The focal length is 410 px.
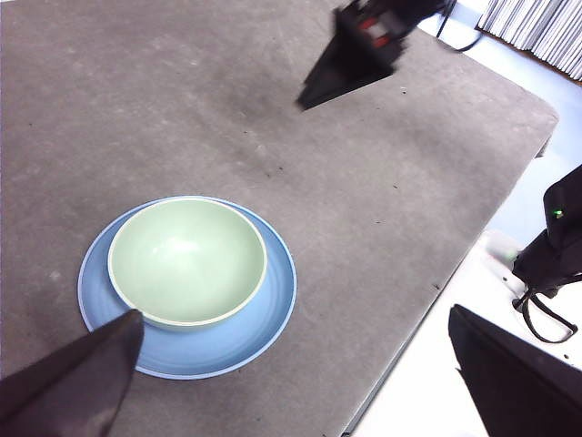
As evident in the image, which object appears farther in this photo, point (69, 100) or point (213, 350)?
point (69, 100)

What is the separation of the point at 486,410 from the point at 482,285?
1.437 feet

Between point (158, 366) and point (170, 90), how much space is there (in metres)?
0.41

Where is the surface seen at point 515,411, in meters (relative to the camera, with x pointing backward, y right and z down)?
(-0.090, 0.047, 0.042)

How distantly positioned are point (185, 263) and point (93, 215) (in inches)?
4.58

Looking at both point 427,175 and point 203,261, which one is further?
point 427,175

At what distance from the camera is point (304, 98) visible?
41.2 centimetres

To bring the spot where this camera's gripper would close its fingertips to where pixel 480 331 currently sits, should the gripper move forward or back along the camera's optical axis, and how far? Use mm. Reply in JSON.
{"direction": "back", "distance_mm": 21}

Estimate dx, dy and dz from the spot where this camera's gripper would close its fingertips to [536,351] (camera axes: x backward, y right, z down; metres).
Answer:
(0.031, 0.052, 0.000)

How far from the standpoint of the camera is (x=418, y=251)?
51.7cm

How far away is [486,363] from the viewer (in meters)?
0.10

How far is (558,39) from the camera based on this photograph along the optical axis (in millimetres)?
2826

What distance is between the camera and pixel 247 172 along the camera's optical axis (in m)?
0.54

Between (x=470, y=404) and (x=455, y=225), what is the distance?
240 millimetres

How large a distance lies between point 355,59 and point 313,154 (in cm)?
20.3

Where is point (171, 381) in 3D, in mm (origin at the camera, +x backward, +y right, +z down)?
(-358, -109, 141)

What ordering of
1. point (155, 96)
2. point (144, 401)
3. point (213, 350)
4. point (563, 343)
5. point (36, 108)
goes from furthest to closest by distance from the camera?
point (155, 96)
point (36, 108)
point (563, 343)
point (213, 350)
point (144, 401)

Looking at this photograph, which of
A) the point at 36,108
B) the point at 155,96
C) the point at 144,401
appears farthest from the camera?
the point at 155,96

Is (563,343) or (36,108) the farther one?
(36,108)

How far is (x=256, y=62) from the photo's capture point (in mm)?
709

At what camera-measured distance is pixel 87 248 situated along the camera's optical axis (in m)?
0.42

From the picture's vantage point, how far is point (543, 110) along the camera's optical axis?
84.4 centimetres

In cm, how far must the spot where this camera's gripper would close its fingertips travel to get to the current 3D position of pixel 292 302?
29.0

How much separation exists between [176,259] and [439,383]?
291 mm

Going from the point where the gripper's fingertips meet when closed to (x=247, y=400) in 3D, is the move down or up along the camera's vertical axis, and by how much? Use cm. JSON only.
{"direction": "down", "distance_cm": 12.8}

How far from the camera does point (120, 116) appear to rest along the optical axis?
0.55 metres

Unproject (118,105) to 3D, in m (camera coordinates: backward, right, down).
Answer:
(-0.561, -0.242, -0.154)
